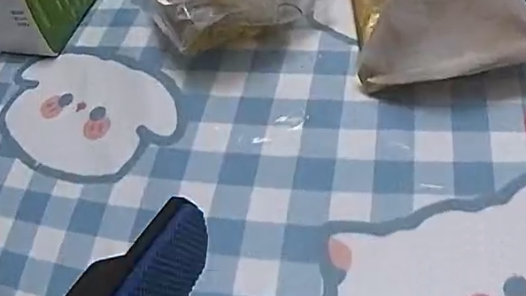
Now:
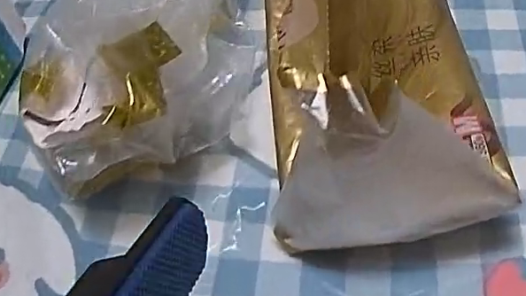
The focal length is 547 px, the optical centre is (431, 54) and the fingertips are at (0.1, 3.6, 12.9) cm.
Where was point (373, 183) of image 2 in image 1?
[445, 26]
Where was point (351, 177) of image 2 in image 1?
[431, 11]
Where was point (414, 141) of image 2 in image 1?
out of view
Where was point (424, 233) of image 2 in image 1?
[482, 68]
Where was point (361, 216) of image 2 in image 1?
[435, 52]
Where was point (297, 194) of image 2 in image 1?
[389, 28]
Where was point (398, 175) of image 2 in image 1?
[463, 21]
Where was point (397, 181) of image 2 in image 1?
[462, 26]
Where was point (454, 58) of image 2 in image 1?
out of view
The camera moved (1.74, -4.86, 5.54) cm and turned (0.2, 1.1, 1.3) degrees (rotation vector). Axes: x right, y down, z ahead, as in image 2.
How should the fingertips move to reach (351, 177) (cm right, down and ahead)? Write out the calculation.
In image 1: (431, 11)
Lens distortion: small
With the camera's turn undone = (431, 11) rotated by (-0.2, -1.1, -1.3) degrees = (420, 13)
Shift in y = 13 - 177 = -164 px
Pixels from centre = 13 - 54 = -41 px
Depth = (focal length * move down - pixels from centre * move ahead) / shift = (547 * (-4.86) - (-41) * 5.54) / (-164) = (-2658.42 - (-227.14)) / (-164) = -2431.28 / (-164) = 14.8 cm
Right of the camera = (x - centre x) * depth / focal length = (351 - 431) * 14.8 / 547 = -2.2 cm
Down from the camera = (y - centre y) * depth / focal length = (177 - 54) * 14.8 / 547 = 3.3 cm
From the fingertips = (right, down, depth) - fingertips = (-2.2, 3.3, 14.8) - (0.1, 3.6, 12.9) = (-2.3, -0.3, 1.9) cm
Between the fingers? no
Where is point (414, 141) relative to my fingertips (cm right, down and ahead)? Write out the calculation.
In image 1: out of view, so can't triangulate
Depth by eye ≈ 13.8 cm
Right of the camera = (x - centre x) * depth / focal length = (414 - 431) * 13.8 / 547 = -0.4 cm
Down from the camera = (y - centre y) * depth / focal length = (141 - 54) * 13.8 / 547 = 2.2 cm
From the fingertips = (right, down, depth) - fingertips = (-0.4, 2.2, 13.8) - (0.1, 3.6, 12.9) = (-0.5, -1.4, 0.9) cm
Between the fingers? maybe
